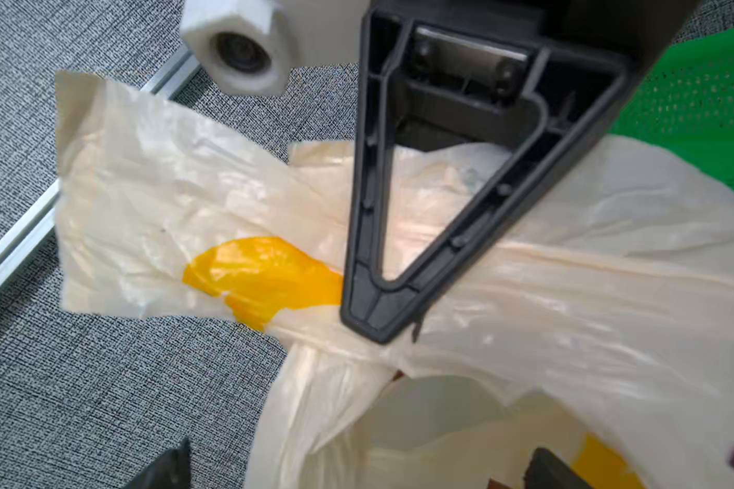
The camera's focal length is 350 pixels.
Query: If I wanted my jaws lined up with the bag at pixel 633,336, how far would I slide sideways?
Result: right 68 mm
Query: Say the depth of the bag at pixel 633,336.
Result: 83 mm
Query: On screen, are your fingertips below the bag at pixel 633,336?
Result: yes
